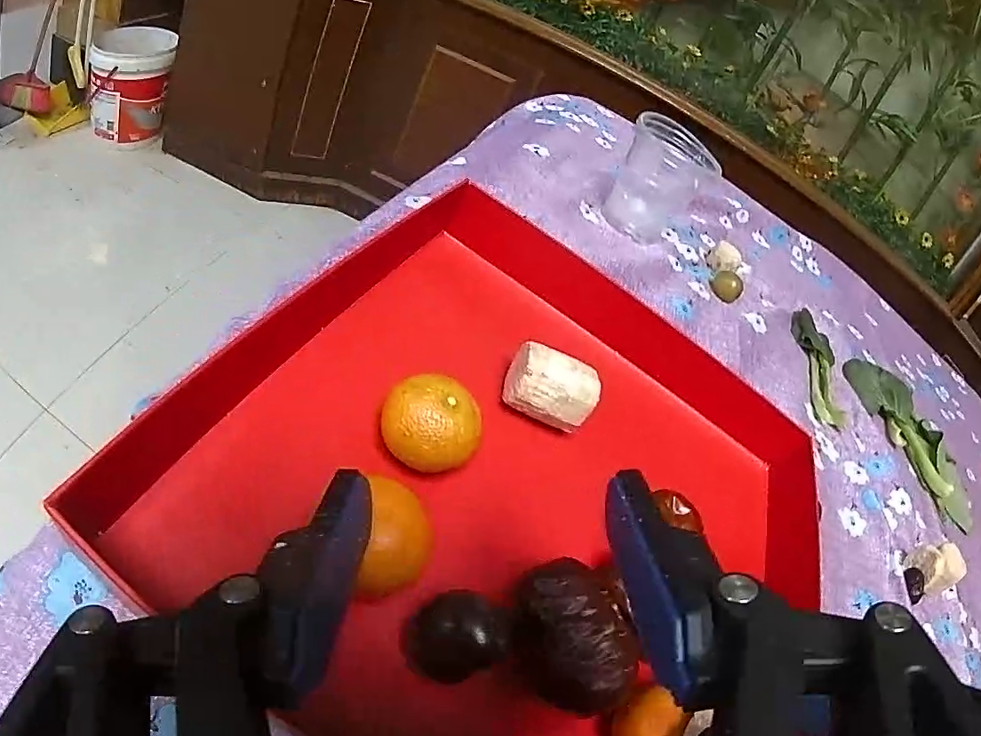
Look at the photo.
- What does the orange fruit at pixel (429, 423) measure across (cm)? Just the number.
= 3.2
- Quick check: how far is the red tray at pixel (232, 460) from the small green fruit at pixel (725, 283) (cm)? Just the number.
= 37.4
